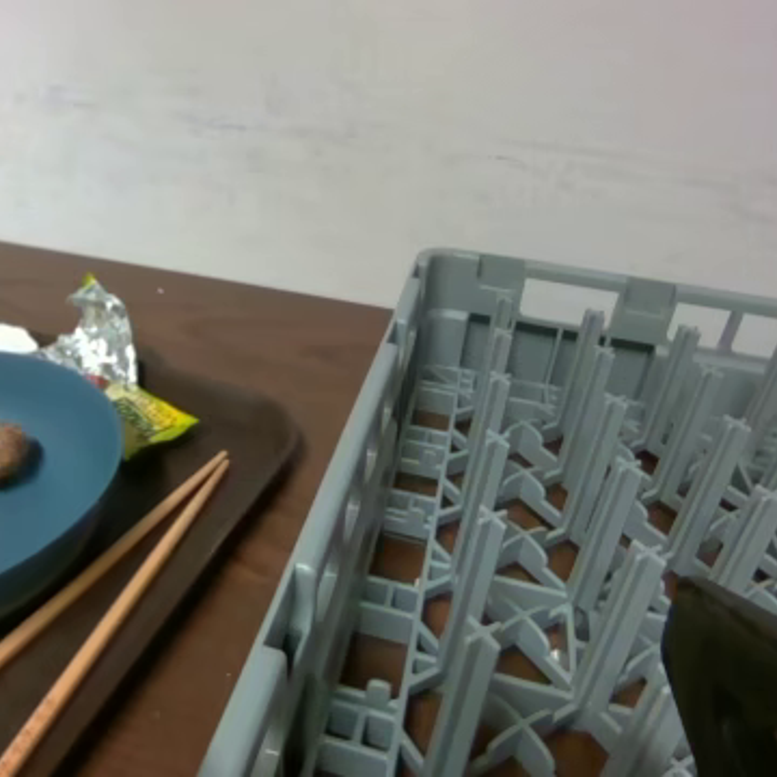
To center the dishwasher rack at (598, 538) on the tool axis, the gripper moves 120 millimetres to the right and 108 millimetres down.
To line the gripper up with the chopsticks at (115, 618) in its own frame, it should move 83 millimetres to the left and 142 millimetres down.
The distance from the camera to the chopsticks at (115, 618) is 297 millimetres.
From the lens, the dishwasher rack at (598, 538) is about 291 millimetres away.
